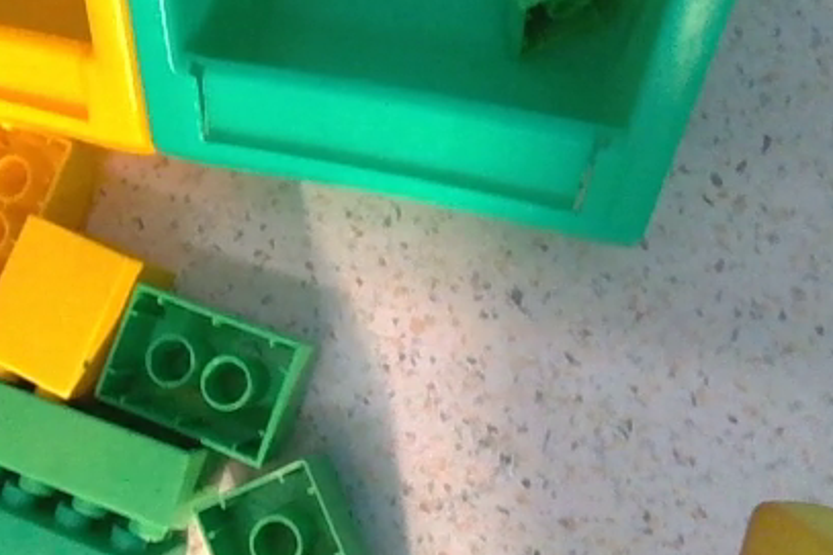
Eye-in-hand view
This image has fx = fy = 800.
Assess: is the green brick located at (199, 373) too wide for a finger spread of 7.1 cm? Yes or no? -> No.
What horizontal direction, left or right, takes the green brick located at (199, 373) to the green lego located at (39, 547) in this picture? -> left
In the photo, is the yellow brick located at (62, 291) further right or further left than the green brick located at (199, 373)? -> left
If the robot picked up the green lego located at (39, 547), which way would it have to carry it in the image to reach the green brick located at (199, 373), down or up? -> up
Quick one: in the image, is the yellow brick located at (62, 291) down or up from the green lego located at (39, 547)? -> up
